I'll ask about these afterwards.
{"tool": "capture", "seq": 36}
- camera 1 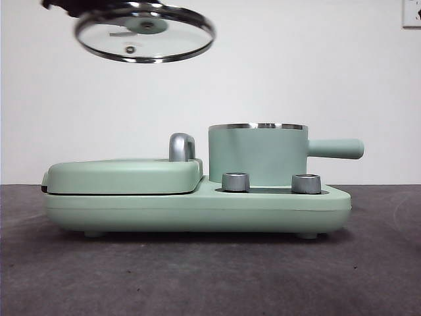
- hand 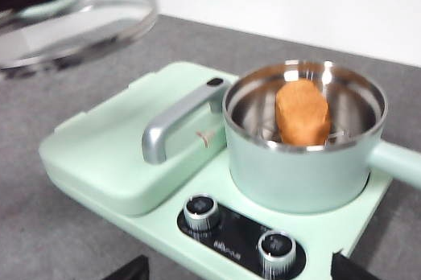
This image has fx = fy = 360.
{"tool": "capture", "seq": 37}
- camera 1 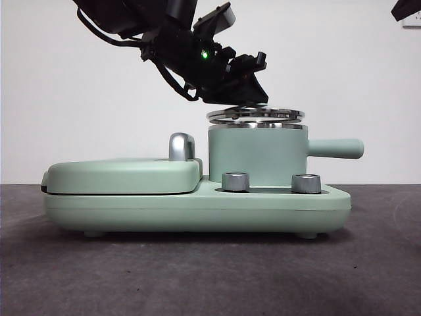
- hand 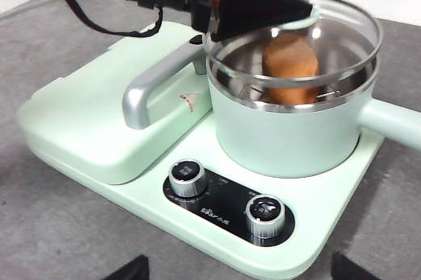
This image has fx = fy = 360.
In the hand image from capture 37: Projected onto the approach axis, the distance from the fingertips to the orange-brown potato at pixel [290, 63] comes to 0.25 m.
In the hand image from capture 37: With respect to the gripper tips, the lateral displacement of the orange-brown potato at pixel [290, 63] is 0.05 m to the right.
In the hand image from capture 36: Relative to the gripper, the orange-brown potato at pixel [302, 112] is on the right.
